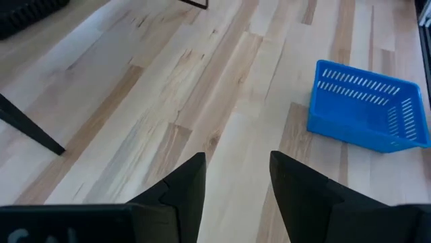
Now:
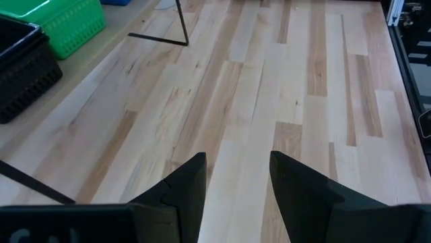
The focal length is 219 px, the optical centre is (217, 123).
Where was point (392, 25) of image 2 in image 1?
[424, 25]
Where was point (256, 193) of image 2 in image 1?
[262, 171]
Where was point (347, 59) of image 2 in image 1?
[372, 52]
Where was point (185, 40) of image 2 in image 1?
[205, 3]
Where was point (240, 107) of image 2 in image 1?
[255, 81]
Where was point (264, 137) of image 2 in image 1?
[276, 116]
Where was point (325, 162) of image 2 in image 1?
[337, 151]
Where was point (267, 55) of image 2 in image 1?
[289, 33]
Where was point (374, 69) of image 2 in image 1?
[398, 67]
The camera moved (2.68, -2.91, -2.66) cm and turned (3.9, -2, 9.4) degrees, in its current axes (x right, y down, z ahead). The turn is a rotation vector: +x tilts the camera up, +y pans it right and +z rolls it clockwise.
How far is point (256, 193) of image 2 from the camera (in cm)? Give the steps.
Same point in image 1: (262, 171)
Lens distortion: small
With the camera's turn undone = (262, 171) rotated by (-3.9, 2, -9.4) degrees = (279, 178)
Disparity in x = 279 − 256 = 23 px
Pixels from centre = 279 − 217 = 62 px
Depth = (focal length × move right − pixels from centre × move ahead) / disparity = (219 × 2.68 − 62 × (-2.66)) / 23 = (586.92 − (-164.92)) / 23 = 751.84 / 23 = 32.7 cm
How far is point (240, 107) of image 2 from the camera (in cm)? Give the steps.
Same point in image 1: (255, 81)
Lens distortion: small
With the camera's turn undone = (255, 81) rotated by (-3.9, 2, -9.4) degrees = (256, 90)
Disparity in y = 90 − 107 = -17 px
Pixels from centre = 90 − 123 = -33 px
Depth = (focal length × move down − pixels from centre × move ahead) / disparity = (219 × (-2.91) − (-33) × (-2.66)) / (-17) = (-637.29 − 87.78) / (-17) = -725.07 / (-17) = 42.7 cm
